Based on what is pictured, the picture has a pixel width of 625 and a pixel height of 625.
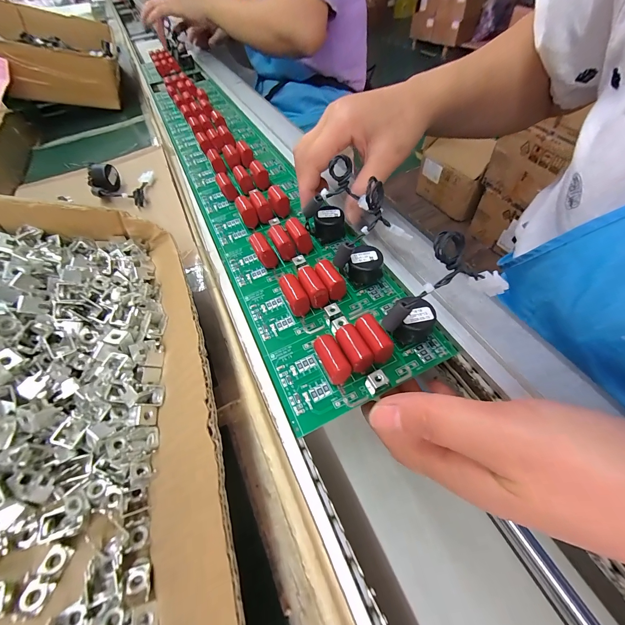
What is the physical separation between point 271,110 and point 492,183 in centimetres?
88.6

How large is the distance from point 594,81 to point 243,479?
388 mm

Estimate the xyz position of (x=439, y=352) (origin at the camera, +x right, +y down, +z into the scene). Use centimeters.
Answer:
(8.8, 2.8, 19.4)

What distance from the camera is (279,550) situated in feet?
0.42

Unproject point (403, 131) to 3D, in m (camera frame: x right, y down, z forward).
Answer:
(0.071, -0.142, 0.222)

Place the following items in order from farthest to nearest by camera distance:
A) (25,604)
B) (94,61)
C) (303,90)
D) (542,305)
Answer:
(303,90) > (94,61) > (542,305) > (25,604)

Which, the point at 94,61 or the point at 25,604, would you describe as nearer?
the point at 25,604

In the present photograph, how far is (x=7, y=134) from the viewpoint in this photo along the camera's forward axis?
420 millimetres

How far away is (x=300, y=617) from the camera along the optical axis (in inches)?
4.55

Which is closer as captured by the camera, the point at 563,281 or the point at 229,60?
the point at 563,281

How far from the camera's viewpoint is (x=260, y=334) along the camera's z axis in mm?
216

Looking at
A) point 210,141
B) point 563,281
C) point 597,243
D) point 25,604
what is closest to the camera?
point 25,604

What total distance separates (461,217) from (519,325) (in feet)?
3.97

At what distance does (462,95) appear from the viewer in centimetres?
24.2

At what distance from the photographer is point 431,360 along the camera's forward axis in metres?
0.19

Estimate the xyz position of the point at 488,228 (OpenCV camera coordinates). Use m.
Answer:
(0.691, -0.331, 1.109)

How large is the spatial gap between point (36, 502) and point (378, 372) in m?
0.18

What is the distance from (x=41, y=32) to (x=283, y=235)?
0.94 meters

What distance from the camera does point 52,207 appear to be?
189 millimetres

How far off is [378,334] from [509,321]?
93 millimetres

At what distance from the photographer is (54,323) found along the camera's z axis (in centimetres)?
16.3

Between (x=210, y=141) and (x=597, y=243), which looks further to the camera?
(x=210, y=141)

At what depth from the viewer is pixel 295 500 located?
0.468 feet
